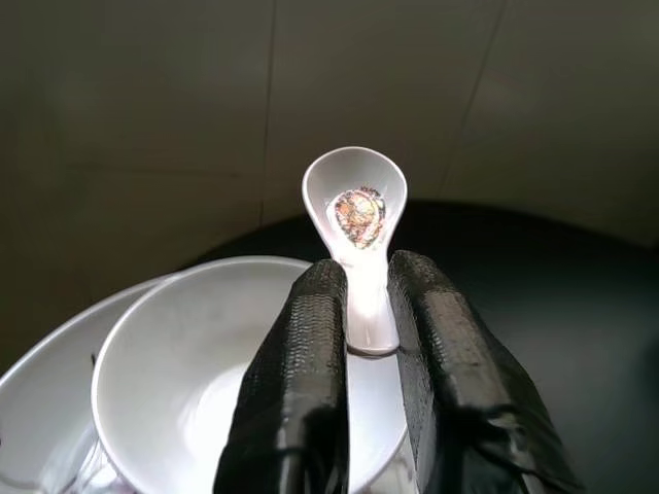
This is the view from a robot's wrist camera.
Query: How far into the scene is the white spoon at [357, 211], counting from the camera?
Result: 0.155 m
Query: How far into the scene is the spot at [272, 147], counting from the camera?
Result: 0.386 m
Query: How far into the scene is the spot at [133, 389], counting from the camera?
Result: 0.180 m
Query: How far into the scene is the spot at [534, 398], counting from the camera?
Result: 0.061 m
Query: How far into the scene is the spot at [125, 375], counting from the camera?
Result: 0.179 m
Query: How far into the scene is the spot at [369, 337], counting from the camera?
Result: 0.100 m
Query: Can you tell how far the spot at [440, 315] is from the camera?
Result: 0.066 m
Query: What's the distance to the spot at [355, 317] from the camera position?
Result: 0.107 m
